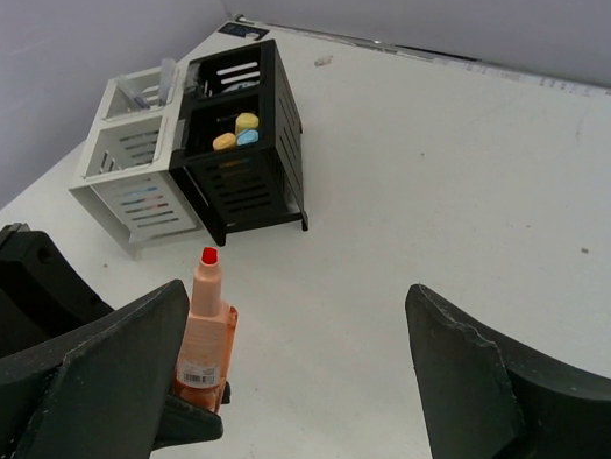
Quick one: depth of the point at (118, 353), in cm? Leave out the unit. 9.9
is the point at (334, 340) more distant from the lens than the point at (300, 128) no
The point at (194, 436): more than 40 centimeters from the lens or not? no
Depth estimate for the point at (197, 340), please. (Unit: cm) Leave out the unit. 18.5
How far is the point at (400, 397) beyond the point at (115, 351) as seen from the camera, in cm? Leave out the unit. 28.7
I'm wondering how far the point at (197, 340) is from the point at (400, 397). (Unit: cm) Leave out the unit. 25.6
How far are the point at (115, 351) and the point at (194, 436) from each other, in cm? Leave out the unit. 13.9
